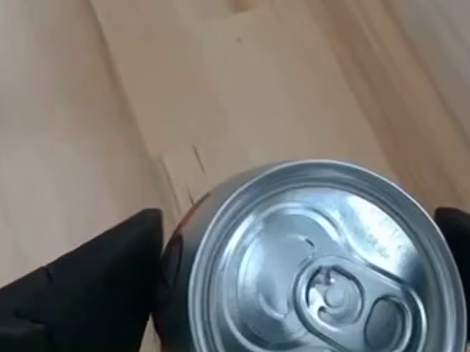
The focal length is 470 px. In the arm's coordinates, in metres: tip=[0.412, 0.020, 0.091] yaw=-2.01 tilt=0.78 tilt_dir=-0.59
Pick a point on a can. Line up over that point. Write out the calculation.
Can: pixel (310, 295)
Spot straight below the gripper: (305, 225)
Gap right in the image: about -0.004 m
Gap up in the image: about -0.018 m
Image right, in the arm's axes = (cos(yaw), sin(yaw)) = (cos(-2.01), sin(-2.01)) = (-0.425, -0.905)
Image up, in the arm's axes = (-sin(yaw), cos(yaw)) = (0.905, -0.425)
Move = gap right * image right + gap up * image up = -0.004 * (-0.425, -0.905) + (-0.018) * (0.905, -0.425) = (-0.015, 0.011) m
New position = tip + move = (0.412, 0.020) + (-0.015, 0.011) = (0.397, 0.031) m
Length of the move = sqrt((-0.015)^2 + 0.011^2) = 0.019 m
Lined up before the move (within 0.02 m)? 0.019 < 0.02, so yes
